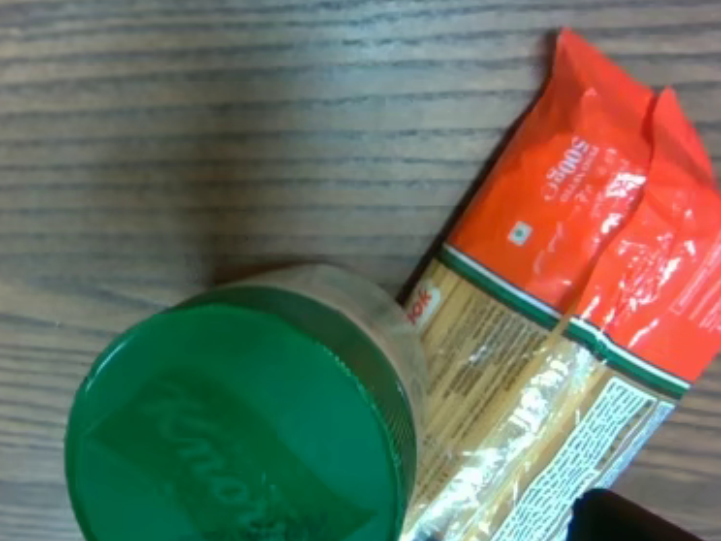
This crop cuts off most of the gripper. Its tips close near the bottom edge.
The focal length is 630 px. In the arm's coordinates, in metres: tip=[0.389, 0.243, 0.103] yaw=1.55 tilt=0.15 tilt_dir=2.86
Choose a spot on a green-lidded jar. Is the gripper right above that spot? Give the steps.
Green-lidded jar: pixel (249, 400)
Spot straight below the gripper: (267, 458)
Gap right in the image ≈ -0.003 m
Gap up in the image ≈ 0.010 m
Image right, in the arm's axes = (cos(yaw), sin(yaw)) = (cos(1.55), sin(1.55)) = (0.021, 1.000)
Image up, in the arm's axes = (-sin(yaw), cos(yaw)) = (-1.000, 0.021)
Move = gap right × image right + gap up × image up = -0.003 × (0.021, 1.000) + 0.010 × (-1.000, 0.021) = (-0.010, -0.003) m
New position = tip + move = (0.389, 0.243) + (-0.010, -0.003) = (0.379, 0.240) m
Length of the move = √((-0.010)² + (-0.003)²) = 0.010 m
Lined up (within 0.02 m)? 0.010 < 0.02, so yes
